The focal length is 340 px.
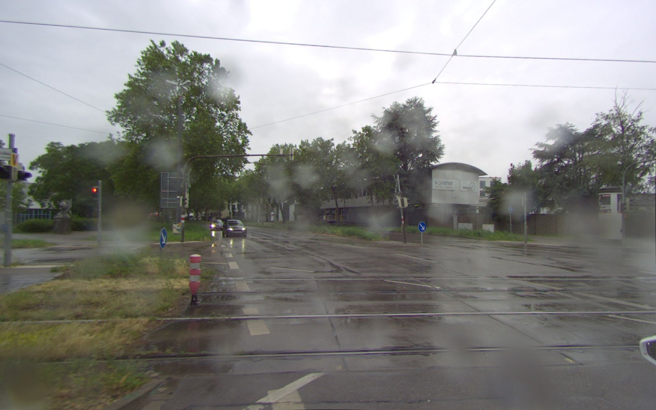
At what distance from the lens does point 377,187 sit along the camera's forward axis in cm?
4137

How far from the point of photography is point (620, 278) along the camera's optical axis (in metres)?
8.58

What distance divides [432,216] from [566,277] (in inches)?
1602

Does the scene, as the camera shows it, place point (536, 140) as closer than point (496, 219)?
No

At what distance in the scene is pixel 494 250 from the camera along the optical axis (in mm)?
14622

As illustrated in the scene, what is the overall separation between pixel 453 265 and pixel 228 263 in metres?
6.92

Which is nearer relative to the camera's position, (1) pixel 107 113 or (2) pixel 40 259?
(2) pixel 40 259

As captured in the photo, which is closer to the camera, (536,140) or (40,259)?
(40,259)

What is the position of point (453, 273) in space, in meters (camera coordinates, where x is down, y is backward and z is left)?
(1.72, -9.10, -3.33)

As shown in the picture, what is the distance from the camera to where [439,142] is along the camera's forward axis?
4778 cm

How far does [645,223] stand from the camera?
33541 millimetres

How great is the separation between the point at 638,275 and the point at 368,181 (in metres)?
35.1

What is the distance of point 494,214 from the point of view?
3817 centimetres

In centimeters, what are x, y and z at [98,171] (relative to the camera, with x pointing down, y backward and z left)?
(-602, -5824, 4017)

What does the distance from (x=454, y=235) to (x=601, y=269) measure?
19.0m

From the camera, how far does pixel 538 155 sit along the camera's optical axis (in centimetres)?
6343

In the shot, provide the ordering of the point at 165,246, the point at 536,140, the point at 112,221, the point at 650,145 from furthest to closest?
the point at 536,140, the point at 112,221, the point at 650,145, the point at 165,246

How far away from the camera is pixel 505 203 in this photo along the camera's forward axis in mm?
37110

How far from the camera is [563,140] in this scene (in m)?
56.0

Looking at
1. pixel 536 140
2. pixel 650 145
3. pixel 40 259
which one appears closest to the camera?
pixel 40 259

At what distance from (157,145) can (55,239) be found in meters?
11.8

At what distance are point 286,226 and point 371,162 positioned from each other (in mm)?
14741

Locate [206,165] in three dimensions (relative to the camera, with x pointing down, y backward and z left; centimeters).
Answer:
(-425, -3558, 1309)
